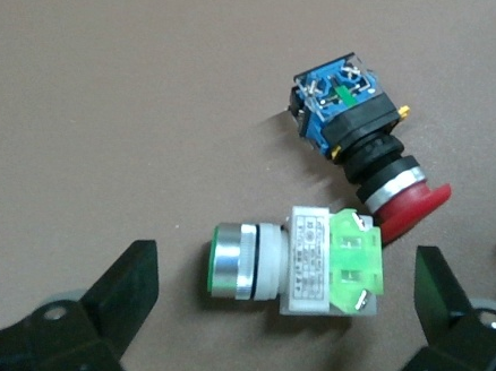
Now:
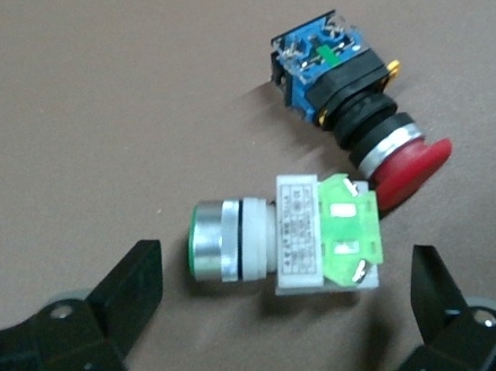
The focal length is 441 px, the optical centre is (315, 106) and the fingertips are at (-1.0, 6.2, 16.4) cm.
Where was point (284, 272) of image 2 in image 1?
[295, 297]
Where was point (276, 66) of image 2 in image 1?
[296, 99]
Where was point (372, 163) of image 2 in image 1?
[378, 200]
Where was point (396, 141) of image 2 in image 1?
[402, 183]
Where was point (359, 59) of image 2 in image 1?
[373, 102]
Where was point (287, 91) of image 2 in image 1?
[303, 122]
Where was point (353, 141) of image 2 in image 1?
[362, 178]
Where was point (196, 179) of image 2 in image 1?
[213, 198]
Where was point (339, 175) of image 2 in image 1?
[348, 210]
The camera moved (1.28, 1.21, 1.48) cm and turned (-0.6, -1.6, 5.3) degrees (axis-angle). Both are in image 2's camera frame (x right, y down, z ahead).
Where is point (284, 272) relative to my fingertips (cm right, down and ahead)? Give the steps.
Match in image 1: (295, 297)
Lens distortion: small
Without the rotation = (295, 297) rotated by (0.6, 1.6, -5.3) degrees = (325, 292)
Disparity in x = 325 − 284 = 41 px
Pixels from centre = 325 − 315 = 10 px
Depth = (focal length × move right − pixels from centre × move ahead) / disparity = (441 × 1.28 − 10 × 1.48) / 41 = (564.48 − 14.8) / 41 = 549.68 / 41 = 13.4 cm
Right of the camera = (x − centre x) × depth / focal length = (284 − 315) × 13.4 / 441 = -0.9 cm
Down from the camera = (y − centre y) × depth / focal length = (272 − 106) × 13.4 / 441 = 5.0 cm
Offset = (right, down, depth) − fingertips = (-0.9, 5.0, 13.4) − (-1.0, 6.2, 16.4) = (0.1, -1.2, -3.0) cm
Between the fingers? maybe
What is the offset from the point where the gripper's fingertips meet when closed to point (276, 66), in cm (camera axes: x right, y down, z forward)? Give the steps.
Match in image 1: (296, 99)
Lens distortion: small
Without the rotation = (296, 99) rotated by (0.6, 1.6, -5.3) degrees = (308, 96)
Disparity in x = 308 − 276 = 32 px
Pixels from centre = 308 − 315 = -7 px
Depth = (focal length × move right − pixels from centre × move ahead) / disparity = (441 × 1.28 − (-7) × 1.48) / 32 = (564.48 − (-10.36)) / 32 = 574.84 / 32 = 18.0 cm
Right of the camera = (x − centre x) × depth / focal length = (276 − 315) × 18.0 / 441 = -1.6 cm
Down from the camera = (y − centre y) × depth / focal length = (66 − 106) × 18.0 / 441 = -1.6 cm
Offset = (right, down, depth) − fingertips = (-1.6, -1.6, 18.0) − (-1.0, 6.2, 16.4) = (-0.6, -7.8, 1.6) cm
Between the fingers? no
